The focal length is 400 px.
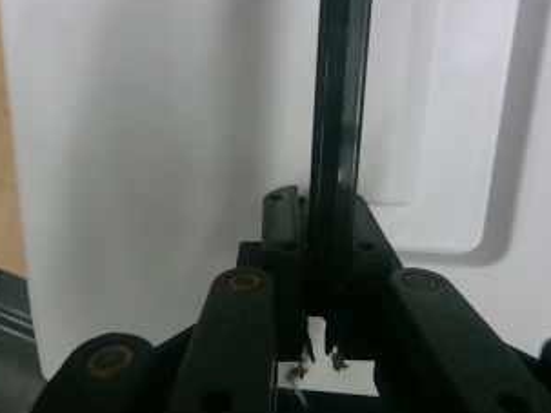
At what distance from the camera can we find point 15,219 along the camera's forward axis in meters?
0.356

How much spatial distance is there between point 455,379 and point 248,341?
0.029m

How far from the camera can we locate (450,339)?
60 millimetres

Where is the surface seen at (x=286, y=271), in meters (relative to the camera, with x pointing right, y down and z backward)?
(0.002, 0.013, -0.081)

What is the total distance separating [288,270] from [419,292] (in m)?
0.026

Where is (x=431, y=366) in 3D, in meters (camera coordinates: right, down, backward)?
(0.023, 0.023, -0.057)

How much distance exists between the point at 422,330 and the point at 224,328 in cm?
3.1

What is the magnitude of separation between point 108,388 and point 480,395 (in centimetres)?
4.9

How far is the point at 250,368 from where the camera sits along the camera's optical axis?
0.055 meters

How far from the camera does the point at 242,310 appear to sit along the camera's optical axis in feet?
0.222

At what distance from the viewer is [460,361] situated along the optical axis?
2.19 inches

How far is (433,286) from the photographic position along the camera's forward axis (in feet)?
0.244

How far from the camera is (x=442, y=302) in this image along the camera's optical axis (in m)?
0.069

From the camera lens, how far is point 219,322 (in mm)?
64
